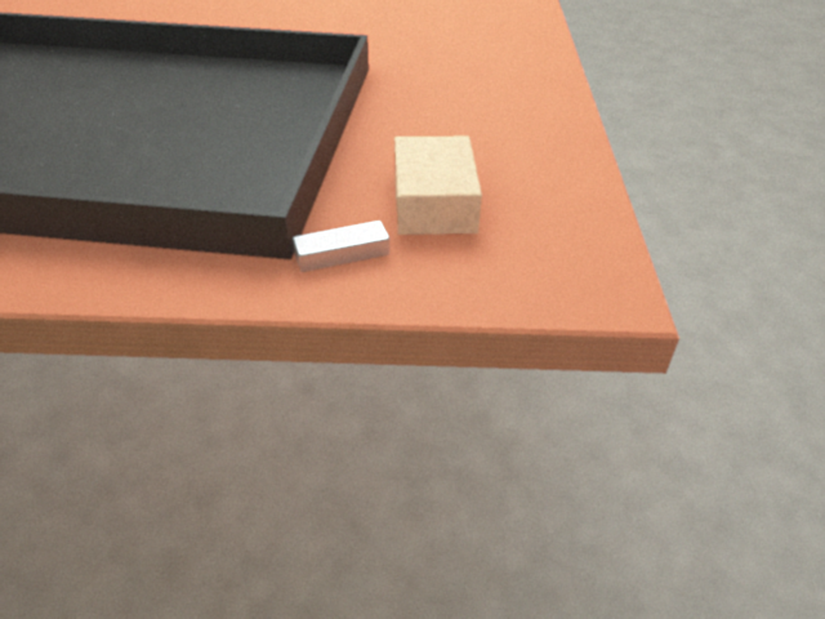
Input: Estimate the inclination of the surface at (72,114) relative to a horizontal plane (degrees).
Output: 0
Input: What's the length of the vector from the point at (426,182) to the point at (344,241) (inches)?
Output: 2.4
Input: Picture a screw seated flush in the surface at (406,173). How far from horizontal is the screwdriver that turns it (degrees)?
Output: 90
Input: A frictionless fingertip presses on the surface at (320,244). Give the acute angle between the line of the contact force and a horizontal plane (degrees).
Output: 88
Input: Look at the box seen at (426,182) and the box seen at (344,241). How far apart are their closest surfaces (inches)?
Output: 0.4
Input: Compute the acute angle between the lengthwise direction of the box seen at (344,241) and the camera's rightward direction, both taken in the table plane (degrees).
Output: 19
